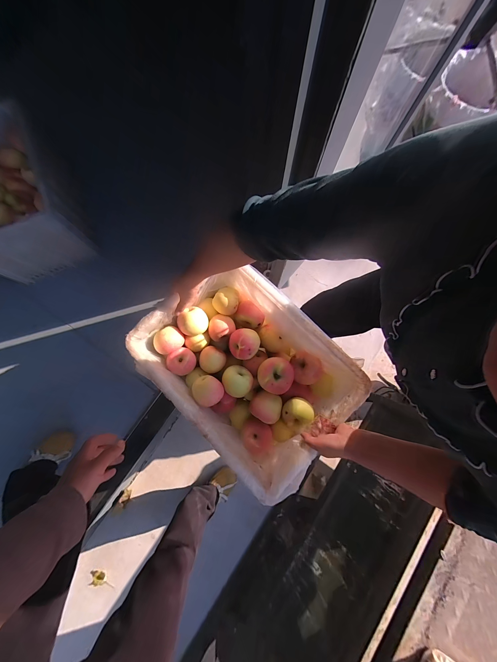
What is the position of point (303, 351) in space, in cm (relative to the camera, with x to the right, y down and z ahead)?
(14.3, 5.3, 61.5)

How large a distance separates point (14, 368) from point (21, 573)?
98.6cm

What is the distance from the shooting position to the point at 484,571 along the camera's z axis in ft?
1.925

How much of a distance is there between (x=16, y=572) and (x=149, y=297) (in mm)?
1035

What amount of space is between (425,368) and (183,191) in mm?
872

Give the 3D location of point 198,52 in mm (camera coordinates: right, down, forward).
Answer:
(-91, -507, 429)

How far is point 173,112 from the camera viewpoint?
58.0 cm

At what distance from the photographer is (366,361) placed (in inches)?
43.39

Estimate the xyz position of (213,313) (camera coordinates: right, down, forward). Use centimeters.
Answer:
(-9.8, -4.8, 65.5)

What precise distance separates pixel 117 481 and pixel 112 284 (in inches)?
32.18

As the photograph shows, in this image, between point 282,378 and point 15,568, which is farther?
point 282,378

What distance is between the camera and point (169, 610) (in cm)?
47.6

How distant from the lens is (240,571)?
92.6cm

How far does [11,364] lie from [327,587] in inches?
52.42

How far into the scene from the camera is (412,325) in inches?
10.97

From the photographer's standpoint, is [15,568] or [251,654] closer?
[15,568]

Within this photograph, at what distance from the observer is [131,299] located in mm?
1123

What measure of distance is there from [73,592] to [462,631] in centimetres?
123.9

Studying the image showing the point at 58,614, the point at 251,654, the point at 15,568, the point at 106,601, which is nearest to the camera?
the point at 15,568

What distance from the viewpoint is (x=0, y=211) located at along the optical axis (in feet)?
2.513

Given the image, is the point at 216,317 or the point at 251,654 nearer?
the point at 216,317

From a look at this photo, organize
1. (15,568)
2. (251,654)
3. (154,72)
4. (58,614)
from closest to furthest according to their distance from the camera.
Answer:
(15,568)
(58,614)
(154,72)
(251,654)

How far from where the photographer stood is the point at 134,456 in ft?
3.201
